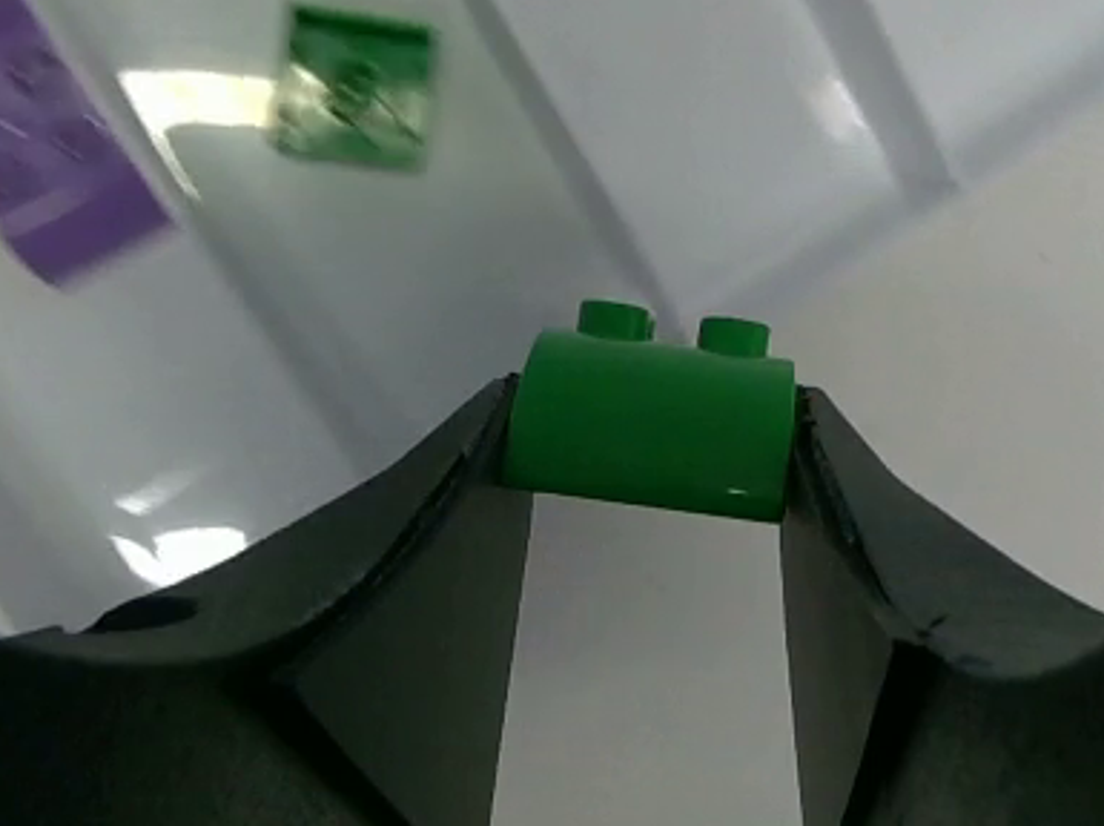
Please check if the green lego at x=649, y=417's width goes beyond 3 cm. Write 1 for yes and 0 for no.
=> 0
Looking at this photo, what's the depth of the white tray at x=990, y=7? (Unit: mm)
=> 322 mm or so.
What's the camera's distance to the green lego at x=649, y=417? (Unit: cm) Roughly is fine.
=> The camera is 13 cm from the green lego at x=649, y=417.
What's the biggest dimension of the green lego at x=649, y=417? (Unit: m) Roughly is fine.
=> That's around 0.03 m.
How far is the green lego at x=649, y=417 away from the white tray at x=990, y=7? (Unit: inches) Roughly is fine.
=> Roughly 9 in.
